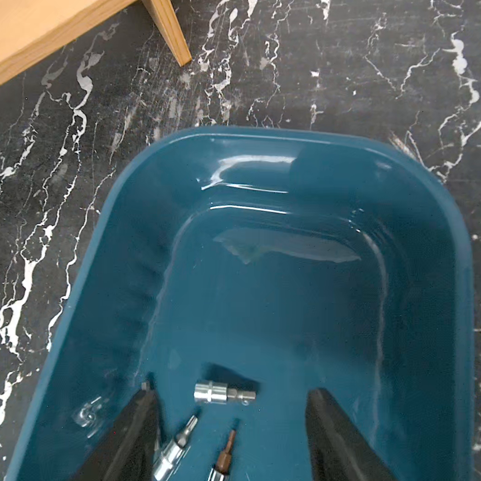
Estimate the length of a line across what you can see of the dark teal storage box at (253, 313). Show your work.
True size ≈ 17.2 cm
Endpoints: (64, 313), (472, 313)
Apparent size = 472 - 64 = 408 px
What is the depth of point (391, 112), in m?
0.218
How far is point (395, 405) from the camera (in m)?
0.154
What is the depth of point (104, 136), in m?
0.273
